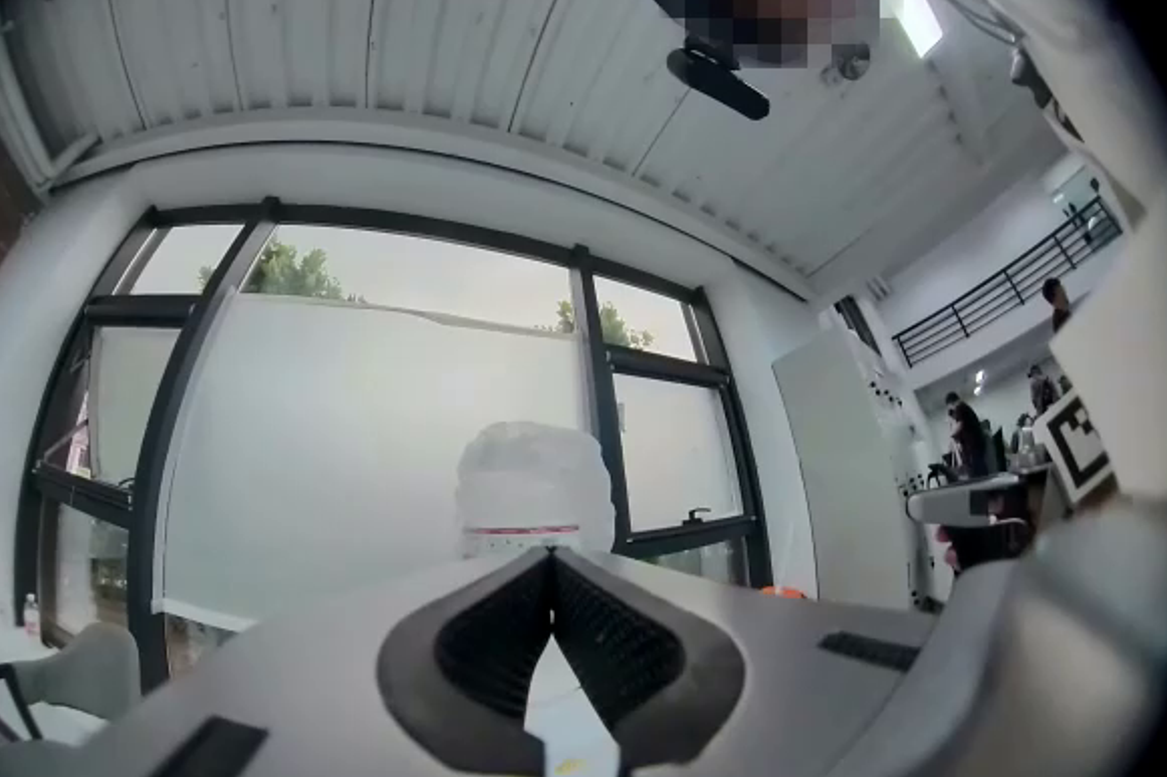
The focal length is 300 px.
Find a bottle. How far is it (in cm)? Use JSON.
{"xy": [531, 486], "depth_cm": 42.1}
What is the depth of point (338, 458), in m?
0.874
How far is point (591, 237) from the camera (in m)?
1.489
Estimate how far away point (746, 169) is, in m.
1.269
